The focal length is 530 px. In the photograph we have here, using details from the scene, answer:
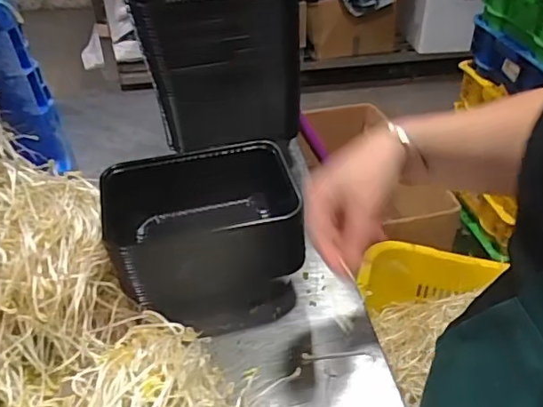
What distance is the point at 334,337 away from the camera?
0.540 metres

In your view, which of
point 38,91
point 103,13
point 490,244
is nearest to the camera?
point 38,91

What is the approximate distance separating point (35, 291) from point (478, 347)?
1.317 feet

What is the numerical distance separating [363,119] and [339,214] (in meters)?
1.185

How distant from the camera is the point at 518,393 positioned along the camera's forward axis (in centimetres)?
23.0

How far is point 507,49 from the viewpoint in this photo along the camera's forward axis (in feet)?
3.703

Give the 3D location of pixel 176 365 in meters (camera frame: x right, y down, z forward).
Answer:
(-0.078, 0.133, 0.440)

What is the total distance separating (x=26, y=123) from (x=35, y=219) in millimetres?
139

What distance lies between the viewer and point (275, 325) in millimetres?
557

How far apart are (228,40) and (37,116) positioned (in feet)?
0.752

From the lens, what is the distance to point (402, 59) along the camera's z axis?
2.764 m

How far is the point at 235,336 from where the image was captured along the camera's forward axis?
55.0cm

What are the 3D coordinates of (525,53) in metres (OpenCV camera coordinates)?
(0.544, -0.321, 1.096)

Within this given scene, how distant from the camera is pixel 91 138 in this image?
33.50 inches

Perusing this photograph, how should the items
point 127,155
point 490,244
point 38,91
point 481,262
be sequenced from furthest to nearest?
point 490,244, point 481,262, point 127,155, point 38,91

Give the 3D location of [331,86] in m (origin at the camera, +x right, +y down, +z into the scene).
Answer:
(0.324, -0.634, 2.845)

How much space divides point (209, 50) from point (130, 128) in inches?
12.80

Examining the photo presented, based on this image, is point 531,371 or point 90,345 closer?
point 531,371

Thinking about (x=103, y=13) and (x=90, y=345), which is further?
(x=103, y=13)

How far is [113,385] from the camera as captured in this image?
425mm

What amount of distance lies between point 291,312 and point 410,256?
46.0 centimetres

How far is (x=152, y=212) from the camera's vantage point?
1.864ft

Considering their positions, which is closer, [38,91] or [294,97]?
[38,91]
